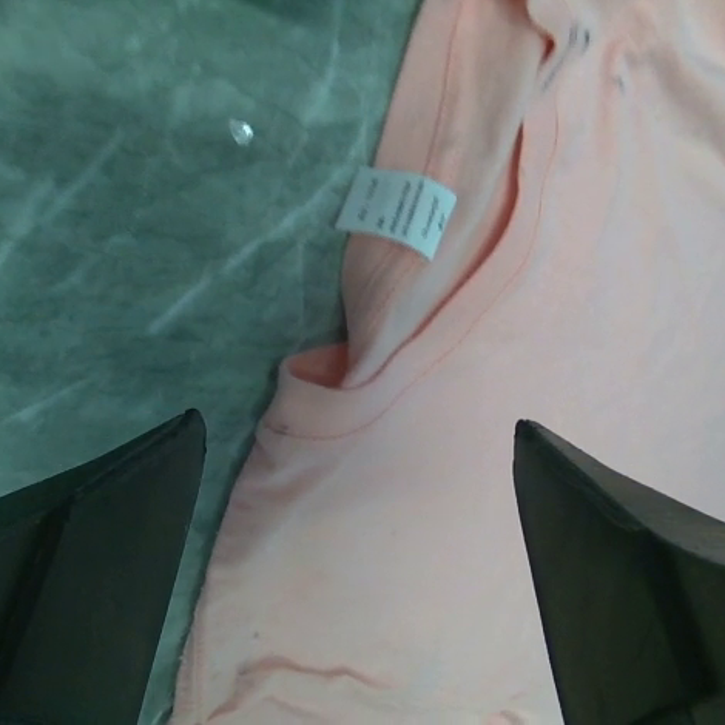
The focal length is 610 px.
Input: Would you say the collar is to the right of my fingertips? True or false?
Output: true
Input: To get to the collar, does the white label need to travel up or down in the frame?
Output: down
Input: Say the robot moves its gripper 3 cm forward in the direction it's pointing. Would the fingertips end up past where they'd be level with the white label? True or false?
Output: false
